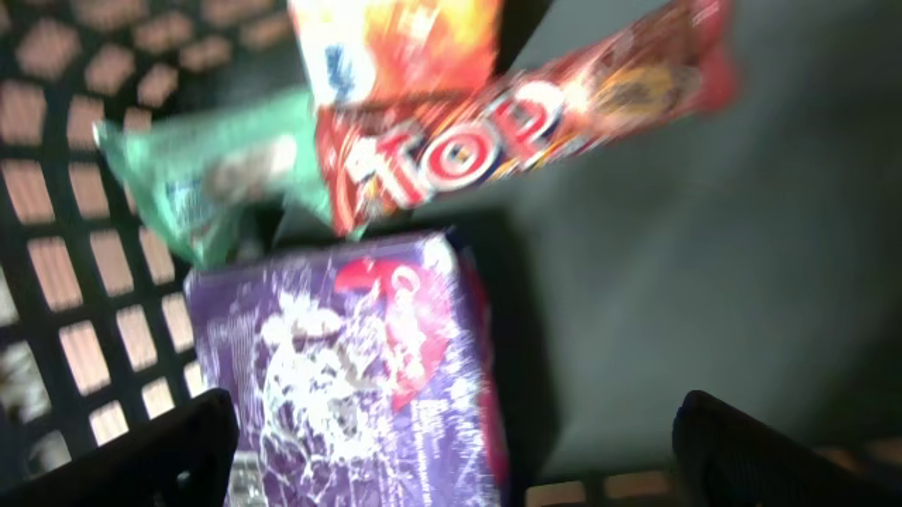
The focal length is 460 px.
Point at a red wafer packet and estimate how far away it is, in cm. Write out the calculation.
Pixel: (405, 152)
Edges: (325, 175), (723, 50)
Span in the image = √((723 - 325)² + (175 - 50)²) = 417 px
Real span ≈ 17.1 cm
Distance from the camera = focal length · real span / span in the image = 460 · 17.1 / 417 = 18.9 cm
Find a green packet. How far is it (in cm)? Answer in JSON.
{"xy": [227, 159], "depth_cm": 19.5}
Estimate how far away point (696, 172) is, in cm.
19.9
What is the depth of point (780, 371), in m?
0.20
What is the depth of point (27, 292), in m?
0.17
